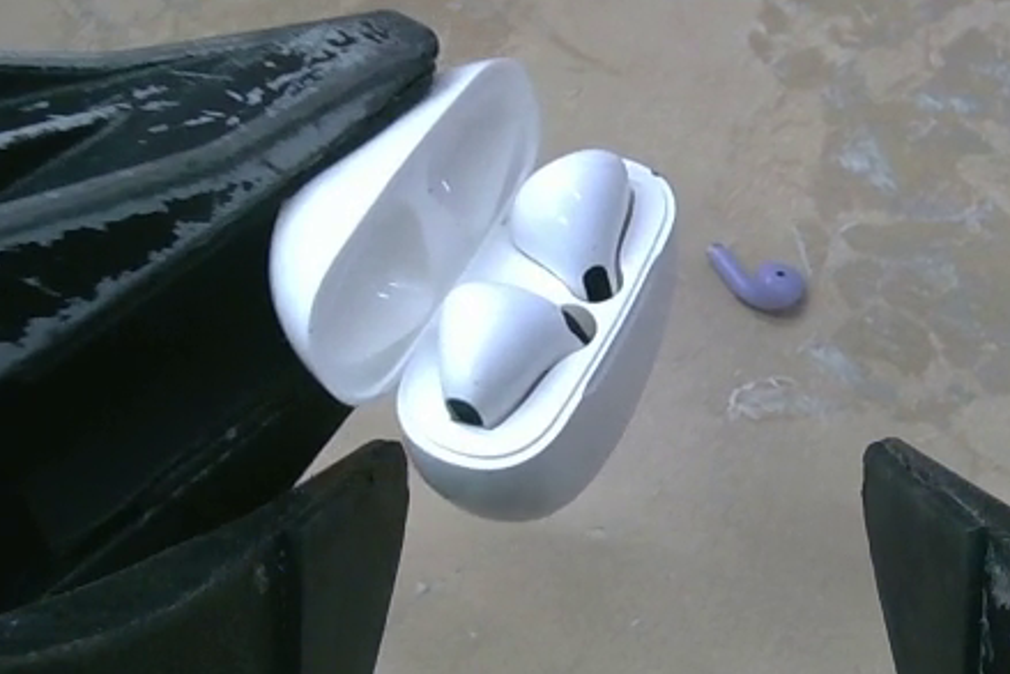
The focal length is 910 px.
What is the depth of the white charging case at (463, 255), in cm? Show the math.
True size ≈ 4.4 cm
Edge pixels: (352, 152), (632, 412)
Apparent size = √((632 - 352)² + (412 - 152)²) = 382 px
Distance from the camera = focal length · true size / apparent size = 910 · 4.4 / 382 = 10.5 cm
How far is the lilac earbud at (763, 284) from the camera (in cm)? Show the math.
True size ≈ 3.0 cm
Edge pixels: (714, 268), (803, 297)
Apparent size = √((803 - 714)² + (297 - 268)²) = 94 px
Distance from the camera = focal length · true size / apparent size = 910 · 3.0 / 94 = 29.0 cm
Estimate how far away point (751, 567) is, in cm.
25.4
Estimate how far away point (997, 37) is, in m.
0.310
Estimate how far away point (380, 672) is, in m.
0.257
